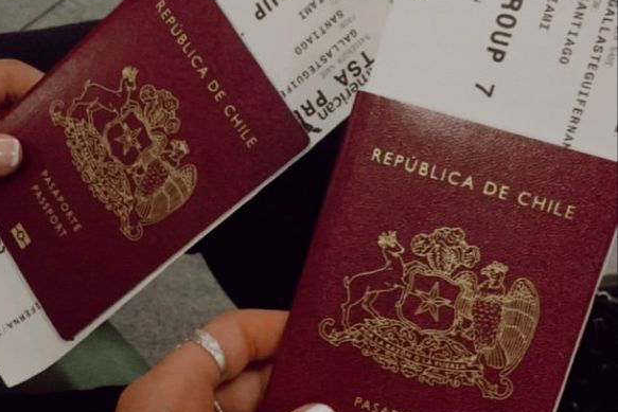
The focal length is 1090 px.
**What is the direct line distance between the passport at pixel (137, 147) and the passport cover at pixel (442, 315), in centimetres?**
approximately 12.5 centimetres

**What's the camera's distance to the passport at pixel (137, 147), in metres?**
approximately 0.385 metres

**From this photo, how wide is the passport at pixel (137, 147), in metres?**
approximately 0.080 metres

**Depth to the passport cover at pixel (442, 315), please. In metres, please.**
approximately 0.340 metres

